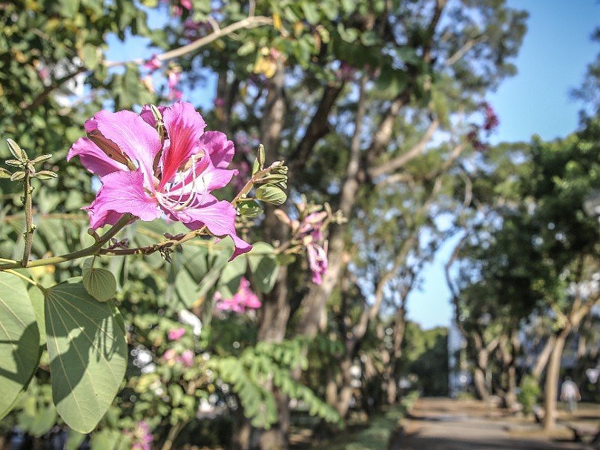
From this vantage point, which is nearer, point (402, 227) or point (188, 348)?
point (188, 348)

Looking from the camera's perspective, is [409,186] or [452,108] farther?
[409,186]

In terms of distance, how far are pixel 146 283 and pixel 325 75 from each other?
1.56 m

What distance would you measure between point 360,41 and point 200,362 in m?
2.65

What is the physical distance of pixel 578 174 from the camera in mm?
13268

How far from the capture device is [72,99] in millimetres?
3317

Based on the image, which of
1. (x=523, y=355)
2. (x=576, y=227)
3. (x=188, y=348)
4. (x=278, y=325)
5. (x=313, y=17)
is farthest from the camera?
(x=523, y=355)

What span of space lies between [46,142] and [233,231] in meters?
1.81

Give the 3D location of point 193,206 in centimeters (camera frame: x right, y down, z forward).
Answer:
(-12, -2, 66)

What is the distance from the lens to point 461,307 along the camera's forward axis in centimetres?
2353

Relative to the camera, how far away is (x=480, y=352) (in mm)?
26858

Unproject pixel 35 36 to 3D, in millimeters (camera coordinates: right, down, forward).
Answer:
(-1163, -828, 2529)

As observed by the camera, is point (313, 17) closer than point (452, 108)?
Yes

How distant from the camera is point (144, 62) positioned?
2441mm

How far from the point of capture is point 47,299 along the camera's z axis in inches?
28.0

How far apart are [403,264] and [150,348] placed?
646 inches

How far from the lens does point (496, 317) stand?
25085 mm

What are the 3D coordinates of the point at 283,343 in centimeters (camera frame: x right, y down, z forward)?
(-10, 74, 367)

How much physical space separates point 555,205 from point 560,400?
91.9ft

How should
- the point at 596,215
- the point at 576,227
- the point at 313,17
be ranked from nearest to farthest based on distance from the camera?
the point at 313,17 → the point at 596,215 → the point at 576,227

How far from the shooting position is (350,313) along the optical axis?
18930 mm

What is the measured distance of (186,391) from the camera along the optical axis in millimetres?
4279

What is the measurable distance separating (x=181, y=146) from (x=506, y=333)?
2745 centimetres
